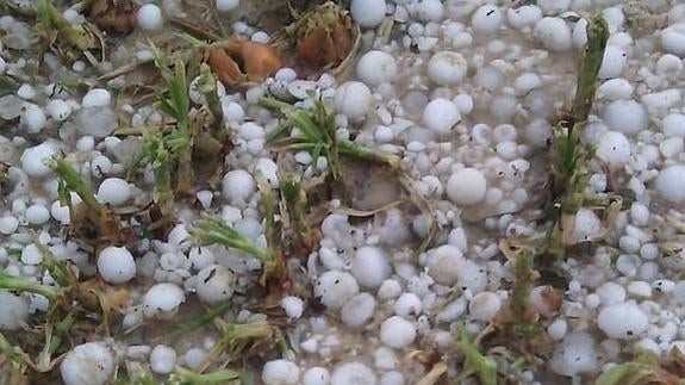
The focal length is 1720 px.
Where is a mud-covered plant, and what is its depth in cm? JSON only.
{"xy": [574, 124], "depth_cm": 69.8}
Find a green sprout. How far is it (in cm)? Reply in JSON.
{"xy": [169, 138], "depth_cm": 67.8}
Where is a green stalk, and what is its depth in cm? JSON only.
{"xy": [590, 68], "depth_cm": 68.4}
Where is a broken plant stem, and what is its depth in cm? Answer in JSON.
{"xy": [228, 237], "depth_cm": 65.1}
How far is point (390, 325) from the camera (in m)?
0.663
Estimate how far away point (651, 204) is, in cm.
69.3
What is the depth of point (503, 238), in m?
0.685
